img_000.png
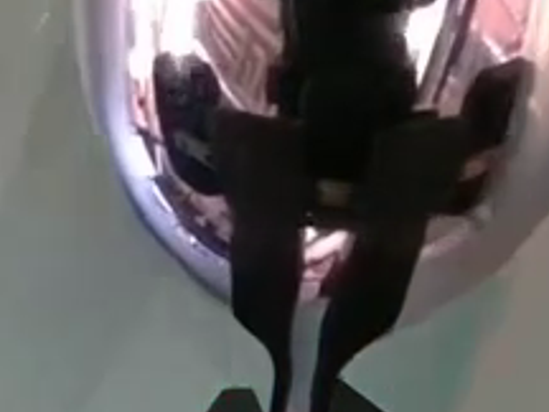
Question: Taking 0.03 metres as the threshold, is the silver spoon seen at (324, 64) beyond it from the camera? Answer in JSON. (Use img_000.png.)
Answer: {"estimate": true}

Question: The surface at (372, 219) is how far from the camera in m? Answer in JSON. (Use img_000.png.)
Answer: {"estimate_m": 0.066}

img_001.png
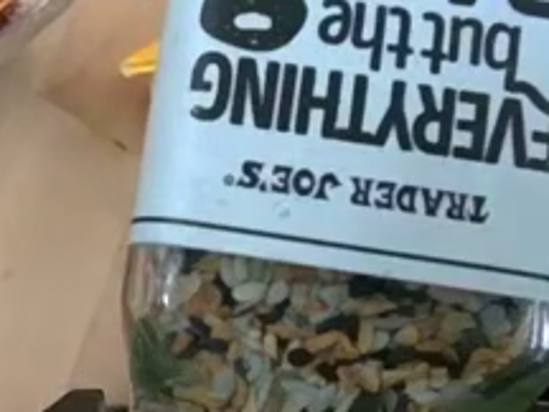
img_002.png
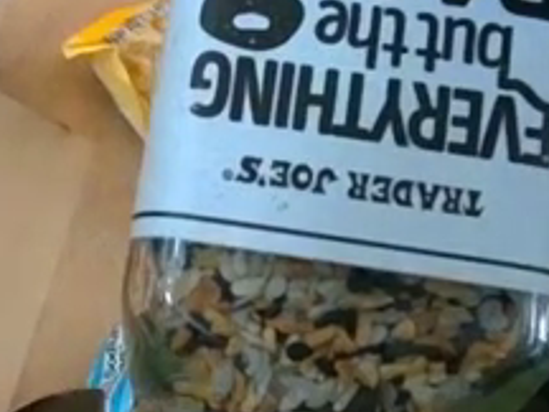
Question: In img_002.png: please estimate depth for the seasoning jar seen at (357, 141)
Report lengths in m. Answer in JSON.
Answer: {"estimate_m": 0.076}

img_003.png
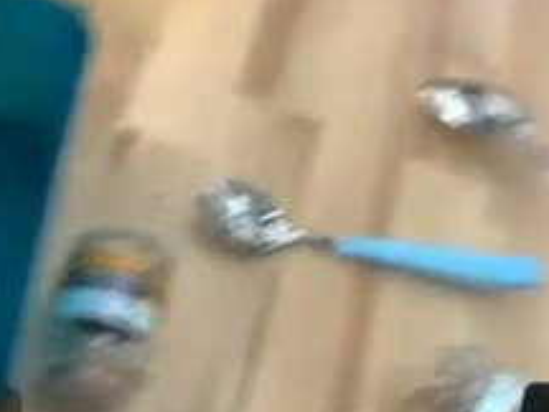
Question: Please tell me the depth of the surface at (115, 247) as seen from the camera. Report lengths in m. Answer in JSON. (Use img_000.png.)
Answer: {"estimate_m": 0.105}

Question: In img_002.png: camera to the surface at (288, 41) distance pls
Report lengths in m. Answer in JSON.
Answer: {"estimate_m": 0.078}

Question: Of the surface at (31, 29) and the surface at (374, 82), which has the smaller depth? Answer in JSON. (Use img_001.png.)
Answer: {"estimate": "surface at (374, 82)"}

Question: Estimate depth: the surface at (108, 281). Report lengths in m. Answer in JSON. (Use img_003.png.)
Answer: {"estimate_m": 0.283}

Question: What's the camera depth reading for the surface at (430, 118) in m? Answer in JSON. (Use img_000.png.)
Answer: {"estimate_m": 0.064}

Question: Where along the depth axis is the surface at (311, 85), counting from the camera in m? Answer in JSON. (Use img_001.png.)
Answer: {"estimate_m": 0.078}

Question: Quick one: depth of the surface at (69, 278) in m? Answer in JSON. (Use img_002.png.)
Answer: {"estimate_m": 0.259}

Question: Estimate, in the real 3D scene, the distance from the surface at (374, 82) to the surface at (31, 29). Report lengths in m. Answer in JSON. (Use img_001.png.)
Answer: {"estimate_m": 0.168}

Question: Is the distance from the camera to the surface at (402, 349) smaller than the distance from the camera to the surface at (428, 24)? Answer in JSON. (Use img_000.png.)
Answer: {"estimate": false}

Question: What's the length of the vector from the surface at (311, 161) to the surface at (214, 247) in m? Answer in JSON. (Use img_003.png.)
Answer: {"estimate_m": 0.071}

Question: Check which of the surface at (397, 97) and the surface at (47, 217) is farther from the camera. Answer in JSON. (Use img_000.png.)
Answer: {"estimate": "surface at (47, 217)"}

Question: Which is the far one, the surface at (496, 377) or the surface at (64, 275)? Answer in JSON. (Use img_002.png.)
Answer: {"estimate": "surface at (64, 275)"}

